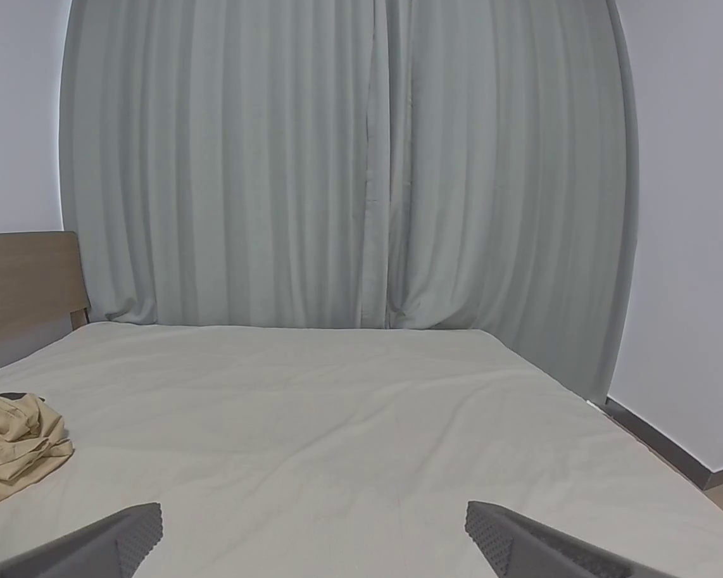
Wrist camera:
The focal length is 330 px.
Q1. dist the surface at x=312, y=159 to the surface at x=562, y=326?
A1. 138.1 centimetres

Q2. More than 240 centimetres between the camera and the surface at x=312, y=159? Yes or no?
A2. No

Q3. Give me the range from the camera to the surface at x=562, y=326.
A3. 149.5 centimetres

Q4. Please tell me the depth of the surface at x=66, y=432 as seen from the camera.
A4. 48.5 centimetres

